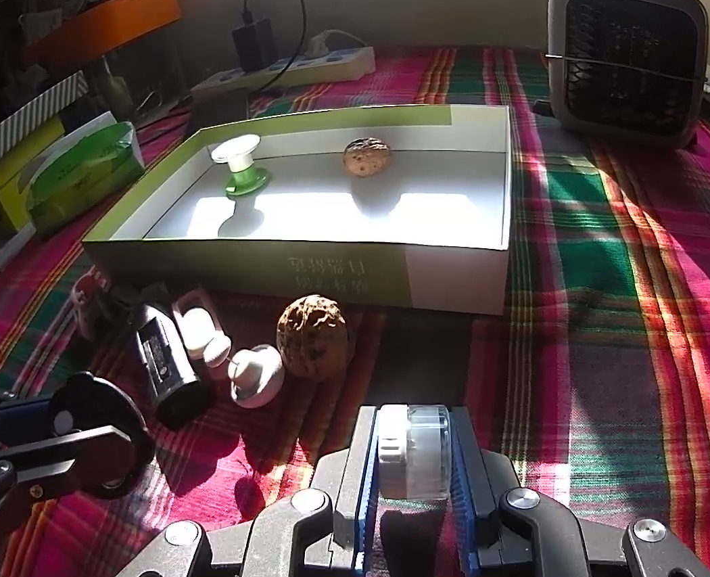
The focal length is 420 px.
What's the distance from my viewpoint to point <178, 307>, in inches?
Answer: 7.1 in.
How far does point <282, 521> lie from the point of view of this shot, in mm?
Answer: 72 mm.
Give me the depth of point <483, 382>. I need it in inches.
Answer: 5.7 in.
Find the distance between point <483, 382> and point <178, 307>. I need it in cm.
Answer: 13.7 cm.
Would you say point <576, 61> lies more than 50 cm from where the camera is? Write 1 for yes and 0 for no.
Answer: 0
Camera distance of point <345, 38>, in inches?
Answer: 20.1 in.
